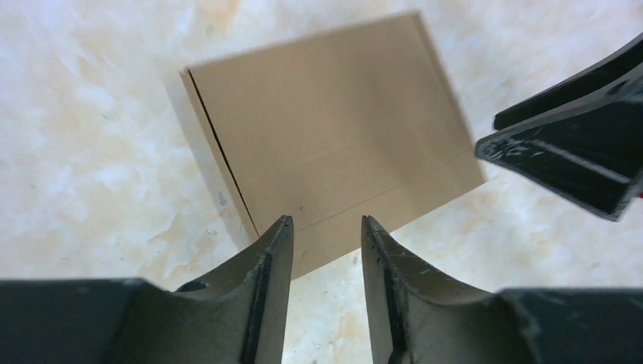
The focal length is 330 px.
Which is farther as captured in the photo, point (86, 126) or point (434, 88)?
point (434, 88)

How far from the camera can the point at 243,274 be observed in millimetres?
82

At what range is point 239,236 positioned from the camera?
244 mm

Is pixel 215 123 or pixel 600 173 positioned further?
pixel 215 123

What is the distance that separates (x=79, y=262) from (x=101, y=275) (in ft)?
0.053

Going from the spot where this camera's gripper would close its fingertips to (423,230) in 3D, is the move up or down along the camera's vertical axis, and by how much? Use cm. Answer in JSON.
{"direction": "down", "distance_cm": 2.4}

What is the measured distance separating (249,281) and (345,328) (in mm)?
207

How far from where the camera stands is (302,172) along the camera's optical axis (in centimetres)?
23.0

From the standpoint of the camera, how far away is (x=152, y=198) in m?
0.230

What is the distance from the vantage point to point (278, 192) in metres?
0.223

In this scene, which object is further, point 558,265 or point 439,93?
point 558,265

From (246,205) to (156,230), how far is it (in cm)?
7.0

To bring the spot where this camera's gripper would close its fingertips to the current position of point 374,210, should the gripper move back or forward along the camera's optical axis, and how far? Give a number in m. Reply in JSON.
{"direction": "forward", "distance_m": 0.092}

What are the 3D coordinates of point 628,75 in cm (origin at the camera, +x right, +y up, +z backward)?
(13.6, 4.8, -14.6)

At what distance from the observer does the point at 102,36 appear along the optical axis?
232 millimetres

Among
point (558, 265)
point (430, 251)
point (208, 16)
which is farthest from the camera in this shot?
point (558, 265)

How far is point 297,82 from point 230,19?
0.277 feet

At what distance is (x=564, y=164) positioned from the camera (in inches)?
6.94

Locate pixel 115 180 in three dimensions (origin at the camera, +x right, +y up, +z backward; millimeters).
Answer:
(-146, 1, -224)

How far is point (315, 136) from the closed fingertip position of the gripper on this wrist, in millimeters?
101

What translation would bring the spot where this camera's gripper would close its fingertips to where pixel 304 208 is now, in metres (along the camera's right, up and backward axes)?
(-0.016, 0.001, -0.078)

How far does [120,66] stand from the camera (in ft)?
0.766

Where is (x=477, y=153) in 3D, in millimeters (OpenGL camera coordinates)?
(95, 18, -206)

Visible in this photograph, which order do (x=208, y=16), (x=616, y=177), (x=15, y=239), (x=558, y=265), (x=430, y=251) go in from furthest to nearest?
(x=558, y=265) → (x=430, y=251) → (x=208, y=16) → (x=15, y=239) → (x=616, y=177)

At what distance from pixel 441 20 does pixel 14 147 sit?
36.4 cm

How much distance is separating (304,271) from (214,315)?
0.591 ft

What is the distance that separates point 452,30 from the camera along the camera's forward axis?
326mm
